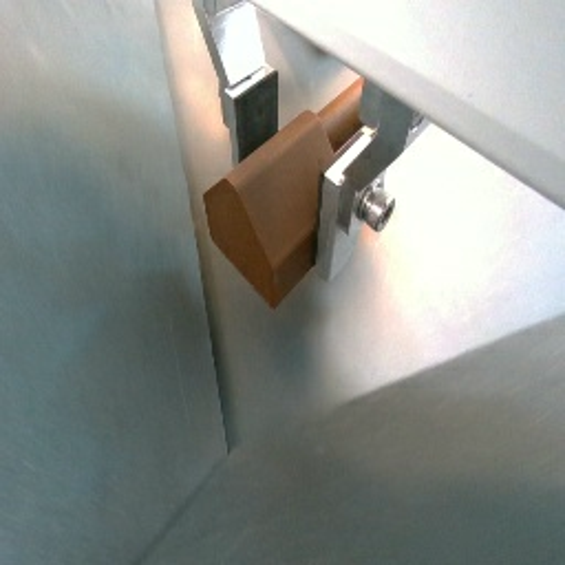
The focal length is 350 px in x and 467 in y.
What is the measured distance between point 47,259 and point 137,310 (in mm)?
31

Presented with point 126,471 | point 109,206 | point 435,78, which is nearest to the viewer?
point 435,78

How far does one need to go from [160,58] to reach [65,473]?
23.1 centimetres

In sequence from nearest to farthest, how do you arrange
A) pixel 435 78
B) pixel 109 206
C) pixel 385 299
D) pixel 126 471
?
pixel 435 78 < pixel 126 471 < pixel 109 206 < pixel 385 299

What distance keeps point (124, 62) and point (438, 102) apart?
20.7cm

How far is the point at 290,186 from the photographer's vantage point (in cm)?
11.7

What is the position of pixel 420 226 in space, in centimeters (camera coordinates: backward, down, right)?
(-18.8, -2.3, 7.9)

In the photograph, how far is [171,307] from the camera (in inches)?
5.52

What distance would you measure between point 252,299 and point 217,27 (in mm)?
89

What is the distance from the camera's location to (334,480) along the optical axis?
95mm

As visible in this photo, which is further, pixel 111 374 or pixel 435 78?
pixel 111 374

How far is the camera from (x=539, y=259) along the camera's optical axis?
0.175 metres

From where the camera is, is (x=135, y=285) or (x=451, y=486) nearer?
(x=451, y=486)

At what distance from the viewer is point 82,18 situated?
20.0 cm

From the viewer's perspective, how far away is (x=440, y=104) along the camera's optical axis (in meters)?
0.062

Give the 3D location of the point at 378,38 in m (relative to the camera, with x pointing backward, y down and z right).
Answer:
(-0.067, -0.036, 0.020)

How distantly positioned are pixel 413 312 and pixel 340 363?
42mm

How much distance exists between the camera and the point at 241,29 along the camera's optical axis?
0.121 m

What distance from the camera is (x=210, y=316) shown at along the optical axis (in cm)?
16.5

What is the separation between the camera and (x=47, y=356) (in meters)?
0.097

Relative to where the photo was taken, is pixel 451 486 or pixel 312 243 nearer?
pixel 451 486

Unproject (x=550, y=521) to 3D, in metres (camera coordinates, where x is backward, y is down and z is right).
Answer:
(-0.065, 0.034, 0.052)

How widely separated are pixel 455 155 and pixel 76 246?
211 millimetres
